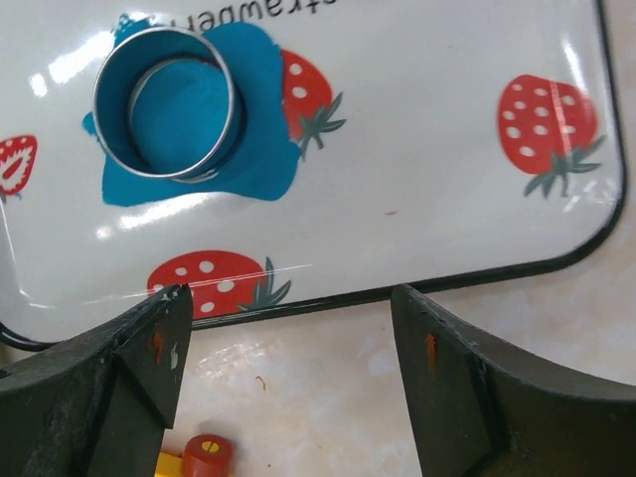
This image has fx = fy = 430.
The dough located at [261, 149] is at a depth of 9 in.
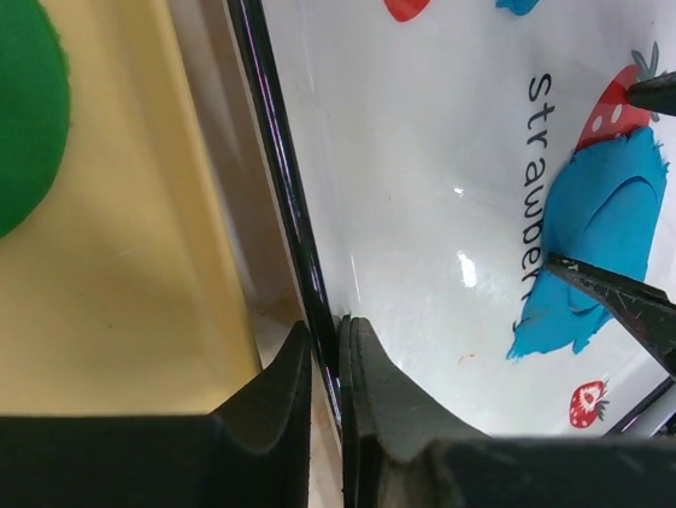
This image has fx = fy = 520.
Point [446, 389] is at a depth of 8 in.
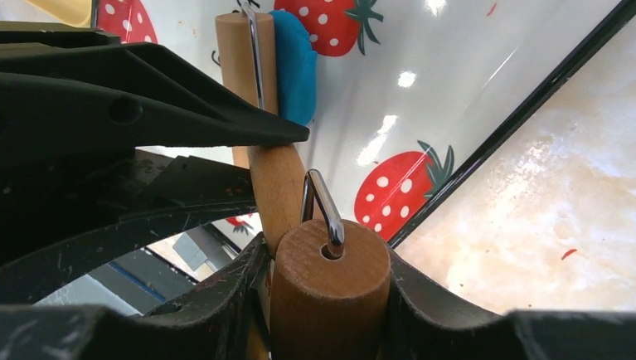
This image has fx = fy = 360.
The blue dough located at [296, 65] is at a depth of 8 in.
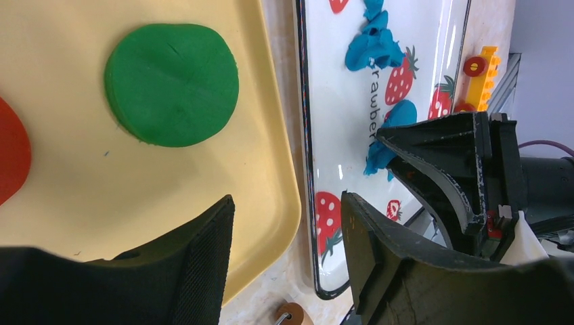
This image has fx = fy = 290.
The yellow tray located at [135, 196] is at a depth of 6 in.
